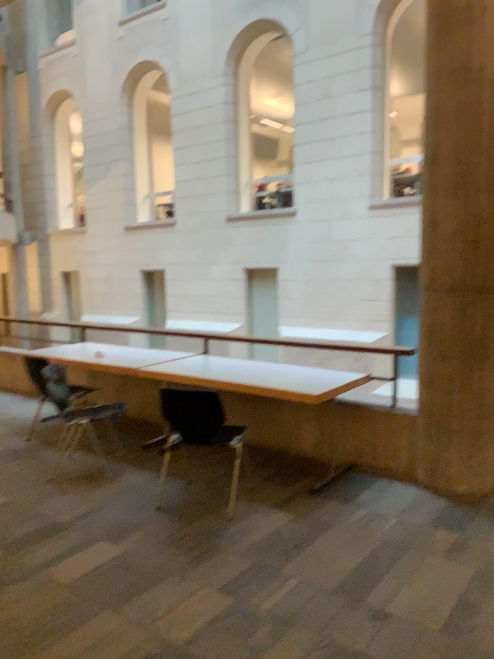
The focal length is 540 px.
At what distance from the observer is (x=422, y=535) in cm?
314

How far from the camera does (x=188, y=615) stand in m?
2.44

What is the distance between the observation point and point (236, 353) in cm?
495

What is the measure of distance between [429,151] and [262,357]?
2.17 m

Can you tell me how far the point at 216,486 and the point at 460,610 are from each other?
6.15ft

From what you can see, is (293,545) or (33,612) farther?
(293,545)

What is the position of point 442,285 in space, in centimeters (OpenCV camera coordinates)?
(126, -27, 352)

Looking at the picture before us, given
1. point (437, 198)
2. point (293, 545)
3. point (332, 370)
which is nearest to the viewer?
point (293, 545)

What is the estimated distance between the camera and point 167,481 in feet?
13.1

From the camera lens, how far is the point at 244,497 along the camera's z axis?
146 inches

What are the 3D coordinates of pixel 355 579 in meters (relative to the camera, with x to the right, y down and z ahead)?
(0.53, 1.25, 2.70)

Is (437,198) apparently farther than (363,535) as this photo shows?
Yes

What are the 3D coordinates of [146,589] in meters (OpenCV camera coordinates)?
(-0.49, 1.27, 2.64)

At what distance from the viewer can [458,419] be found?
3.55 m

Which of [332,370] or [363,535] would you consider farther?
[332,370]

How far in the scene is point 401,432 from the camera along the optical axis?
12.8 feet

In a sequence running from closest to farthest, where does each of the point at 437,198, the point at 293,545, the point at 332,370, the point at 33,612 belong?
1. the point at 33,612
2. the point at 293,545
3. the point at 437,198
4. the point at 332,370

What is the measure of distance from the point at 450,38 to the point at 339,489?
3015mm

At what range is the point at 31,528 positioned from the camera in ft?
10.8

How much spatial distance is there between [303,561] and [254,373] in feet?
5.15

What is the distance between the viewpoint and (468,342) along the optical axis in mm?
3459

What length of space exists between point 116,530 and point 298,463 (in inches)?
63.0

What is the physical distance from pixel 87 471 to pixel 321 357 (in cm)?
217
